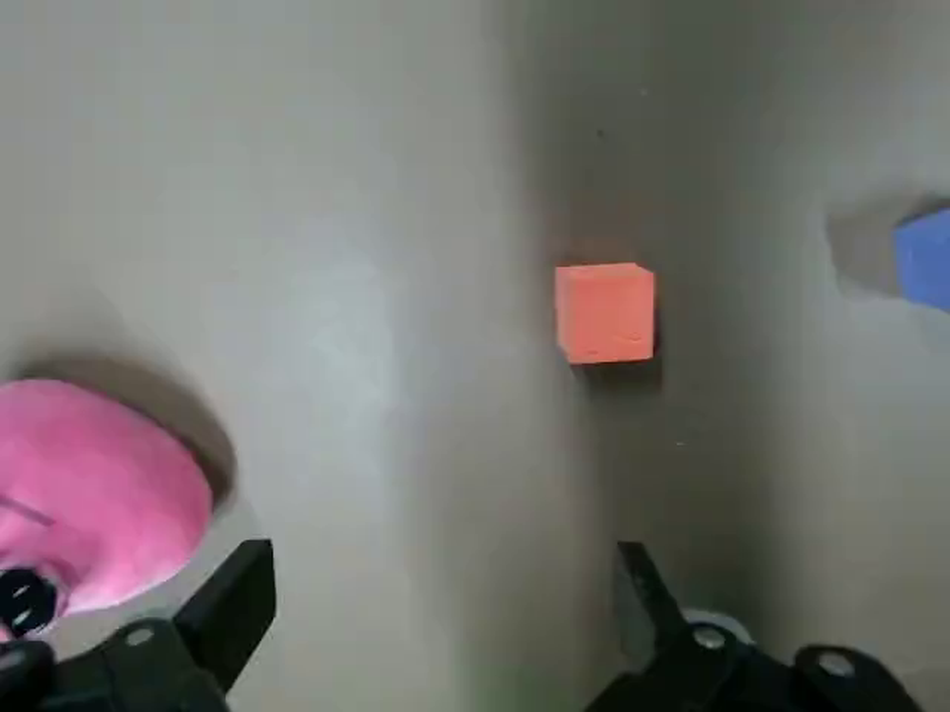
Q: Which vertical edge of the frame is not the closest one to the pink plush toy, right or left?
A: Right
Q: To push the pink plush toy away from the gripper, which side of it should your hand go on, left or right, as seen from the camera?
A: Right
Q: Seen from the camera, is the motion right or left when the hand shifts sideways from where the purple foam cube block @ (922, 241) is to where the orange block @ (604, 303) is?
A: Left
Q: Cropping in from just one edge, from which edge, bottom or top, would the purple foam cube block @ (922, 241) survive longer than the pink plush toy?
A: Bottom
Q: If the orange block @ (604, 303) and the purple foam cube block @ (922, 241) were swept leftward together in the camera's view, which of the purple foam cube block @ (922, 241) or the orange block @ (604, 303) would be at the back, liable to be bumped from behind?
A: The purple foam cube block
